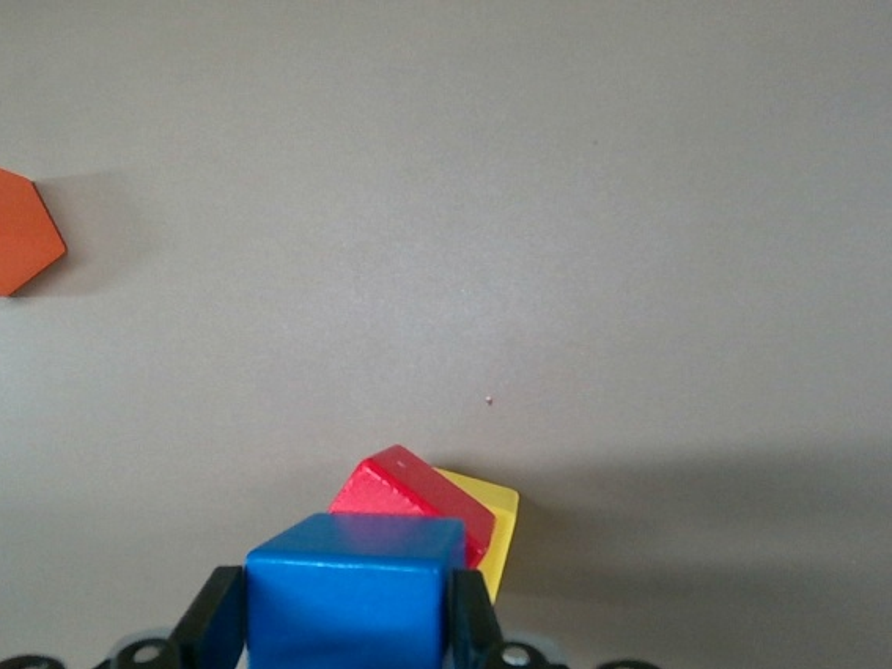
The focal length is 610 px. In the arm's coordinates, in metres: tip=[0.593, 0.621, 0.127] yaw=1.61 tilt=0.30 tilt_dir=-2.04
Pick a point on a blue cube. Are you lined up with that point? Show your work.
Blue cube: at (353, 646)
Spot straight below the gripper: (352, 601)
Gap right in the image: about 0.008 m
Gap up in the image: about -0.001 m
Image right, in the arm's axes = (cos(yaw), sin(yaw)) = (cos(1.61), sin(1.61)) = (-0.039, 0.999)
Image up, in the arm's axes = (-sin(yaw), cos(yaw)) = (-0.999, -0.039)
Move = gap right * image right + gap up * image up = 0.008 * (-0.039, 0.999) + (-0.001) * (-0.999, -0.039) = (0.001, 0.008) m
New position = tip + move = (0.593, 0.621) + (0.001, 0.008) = (0.594, 0.629) m
Length of the move = sqrt(0.001^2 + 0.008^2) = 0.008 m
Lined up (within 0.02 m)? 0.008 < 0.02, so yes
